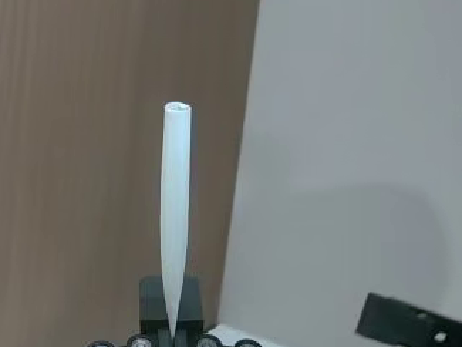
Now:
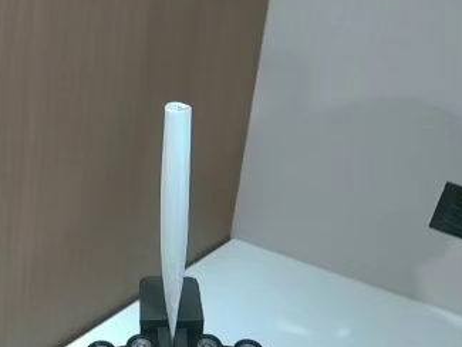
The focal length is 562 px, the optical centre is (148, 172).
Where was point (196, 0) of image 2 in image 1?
[176, 100]
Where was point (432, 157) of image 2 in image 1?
[407, 242]
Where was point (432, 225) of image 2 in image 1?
[358, 330]
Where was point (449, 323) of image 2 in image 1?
out of view
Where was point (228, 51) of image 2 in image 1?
[208, 144]
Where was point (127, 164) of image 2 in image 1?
[110, 254]
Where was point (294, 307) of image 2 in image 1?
out of view
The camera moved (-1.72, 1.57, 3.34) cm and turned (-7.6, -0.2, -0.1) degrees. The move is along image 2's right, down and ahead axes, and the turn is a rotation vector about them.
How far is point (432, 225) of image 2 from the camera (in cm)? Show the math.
Same point in image 1: (358, 330)
Lens distortion: small
With the camera's turn undone = (358, 330) rotated by (7.6, 0.2, 0.1) degrees = (354, 253)
Parallax in x = 354 - 432 = -78 px
Pixels from centre = 354 - 148 = 206 px
Depth = (focal length * move right - pixels from centre * move ahead) / parallax = (562 * (-1.72) - 206 * 3.34) / (-78) = (-966.64 - 688.04) / (-78) = -1654.68 / (-78) = 21.2 cm
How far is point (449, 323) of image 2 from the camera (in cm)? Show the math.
Same point in image 1: out of view, so can't triangulate
Depth by eye: about 70.9 cm
